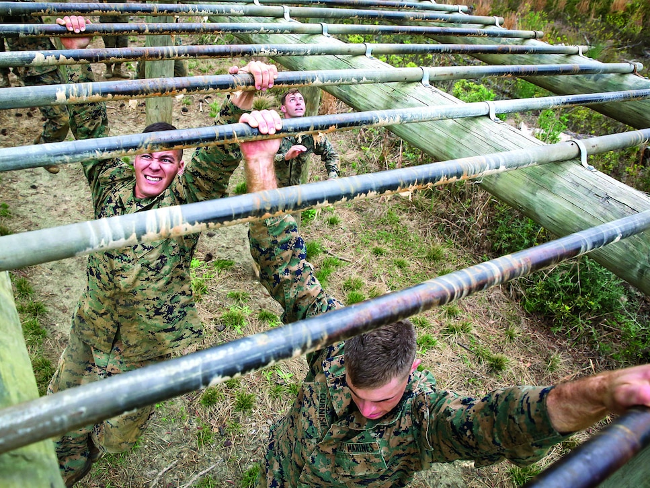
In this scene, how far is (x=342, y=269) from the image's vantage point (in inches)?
215

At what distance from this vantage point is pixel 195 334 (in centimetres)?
309

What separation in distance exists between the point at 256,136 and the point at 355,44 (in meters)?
1.45

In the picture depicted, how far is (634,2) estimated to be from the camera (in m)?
9.73

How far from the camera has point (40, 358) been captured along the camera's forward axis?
3827mm

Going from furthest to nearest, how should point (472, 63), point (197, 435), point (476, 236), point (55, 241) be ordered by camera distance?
point (472, 63) → point (476, 236) → point (197, 435) → point (55, 241)

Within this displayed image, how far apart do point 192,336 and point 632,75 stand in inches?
136

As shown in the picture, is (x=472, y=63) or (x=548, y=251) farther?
(x=472, y=63)

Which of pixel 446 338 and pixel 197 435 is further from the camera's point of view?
pixel 446 338

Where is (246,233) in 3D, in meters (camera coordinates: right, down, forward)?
(-0.96, -0.12, 5.73)

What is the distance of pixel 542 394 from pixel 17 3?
323 centimetres

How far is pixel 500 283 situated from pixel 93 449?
9.74ft

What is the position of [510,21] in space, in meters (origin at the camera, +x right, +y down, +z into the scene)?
(3.71, -4.45, 9.53)

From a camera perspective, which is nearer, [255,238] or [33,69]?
[255,238]

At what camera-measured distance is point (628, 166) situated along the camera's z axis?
6394 millimetres

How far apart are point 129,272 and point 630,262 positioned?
8.11 feet

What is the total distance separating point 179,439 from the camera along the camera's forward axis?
12.0ft

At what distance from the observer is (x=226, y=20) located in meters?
3.83

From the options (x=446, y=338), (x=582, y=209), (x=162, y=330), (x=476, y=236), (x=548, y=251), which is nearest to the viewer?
(x=548, y=251)

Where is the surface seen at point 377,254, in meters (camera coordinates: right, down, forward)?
(0.64, 0.13, 5.77)

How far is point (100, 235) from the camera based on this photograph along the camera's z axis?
115cm

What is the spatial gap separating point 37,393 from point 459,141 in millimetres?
2057

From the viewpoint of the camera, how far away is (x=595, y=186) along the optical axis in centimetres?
197
